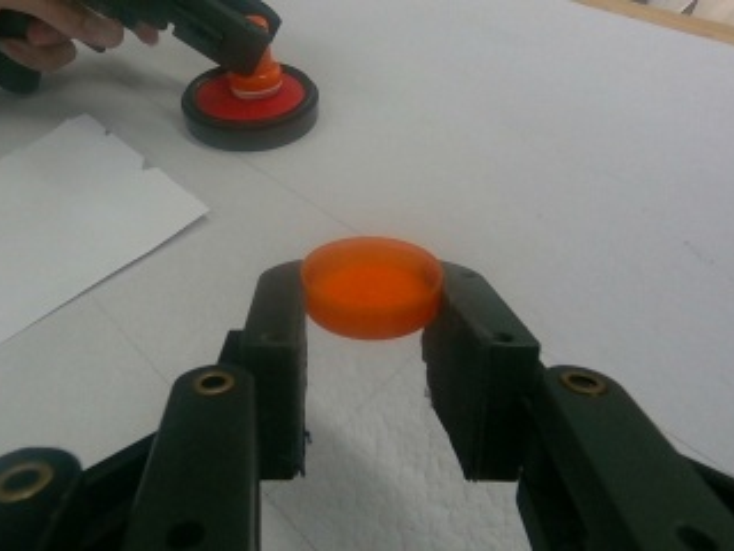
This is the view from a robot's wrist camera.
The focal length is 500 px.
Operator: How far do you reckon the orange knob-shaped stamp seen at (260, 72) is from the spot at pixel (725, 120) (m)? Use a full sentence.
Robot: The estimated distance from the spot at pixel (725, 120) to the orange knob-shaped stamp seen at (260, 72) is 0.238 metres.
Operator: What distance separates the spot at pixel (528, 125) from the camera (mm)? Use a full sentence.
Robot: The depth of the spot at pixel (528, 125) is 261 millimetres.
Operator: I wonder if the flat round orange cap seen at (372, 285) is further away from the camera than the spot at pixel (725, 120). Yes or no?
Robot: no
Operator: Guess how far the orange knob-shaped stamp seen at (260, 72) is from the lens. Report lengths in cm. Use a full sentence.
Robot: From the viewpoint of this photo, the orange knob-shaped stamp seen at (260, 72) is 23.3 centimetres away.
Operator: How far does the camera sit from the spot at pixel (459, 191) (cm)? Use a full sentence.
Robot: Along the camera's viewing axis, the spot at pixel (459, 191) is 22.0 centimetres out.
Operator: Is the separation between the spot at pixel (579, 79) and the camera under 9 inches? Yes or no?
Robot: no
